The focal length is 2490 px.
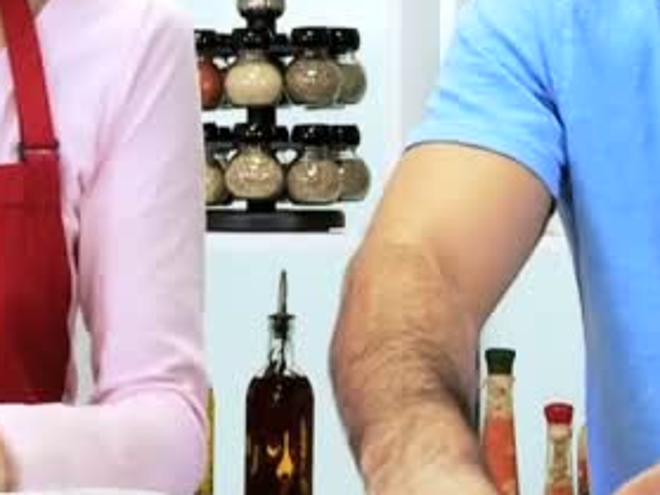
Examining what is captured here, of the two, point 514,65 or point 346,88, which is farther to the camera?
point 346,88

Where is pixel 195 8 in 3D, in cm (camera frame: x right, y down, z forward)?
(-19, -34, 348)

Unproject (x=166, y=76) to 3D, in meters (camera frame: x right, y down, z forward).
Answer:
(-0.13, -0.13, 1.94)

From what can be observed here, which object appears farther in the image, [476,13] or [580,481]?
[580,481]

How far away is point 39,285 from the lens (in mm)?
1893

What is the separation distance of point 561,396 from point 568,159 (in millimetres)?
1602

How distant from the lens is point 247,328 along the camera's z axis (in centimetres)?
356

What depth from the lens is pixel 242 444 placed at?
350 cm

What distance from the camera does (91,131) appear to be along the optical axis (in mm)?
1915

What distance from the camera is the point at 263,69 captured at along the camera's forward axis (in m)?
3.11

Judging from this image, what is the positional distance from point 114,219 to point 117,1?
0.18 meters

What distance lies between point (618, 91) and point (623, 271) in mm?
135

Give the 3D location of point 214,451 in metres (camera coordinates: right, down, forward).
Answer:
(-0.16, 0.28, 3.45)

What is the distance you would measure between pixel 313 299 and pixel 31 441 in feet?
5.99

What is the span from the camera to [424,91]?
3222 mm

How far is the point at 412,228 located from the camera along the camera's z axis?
70.4 inches

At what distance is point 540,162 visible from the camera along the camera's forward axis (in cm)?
185

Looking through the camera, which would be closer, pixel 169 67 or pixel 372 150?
pixel 169 67

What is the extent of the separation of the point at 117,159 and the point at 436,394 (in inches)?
17.6

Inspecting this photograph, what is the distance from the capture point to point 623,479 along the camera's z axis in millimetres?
1900

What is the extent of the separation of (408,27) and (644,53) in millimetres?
1251
